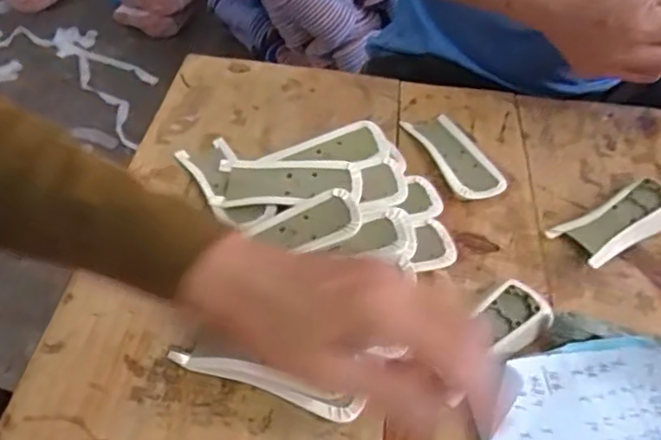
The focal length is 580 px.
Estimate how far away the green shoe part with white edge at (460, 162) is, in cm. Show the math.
Edge pixels: (400, 121), (506, 188)
Physical size: about 11.5 cm
Apparent size = sqrt((506 - 400)^2 + (188 - 121)^2) = 125 px
Depth = focal length * physical size / apparent size = 580 * 11.5 / 125 = 53.4 cm
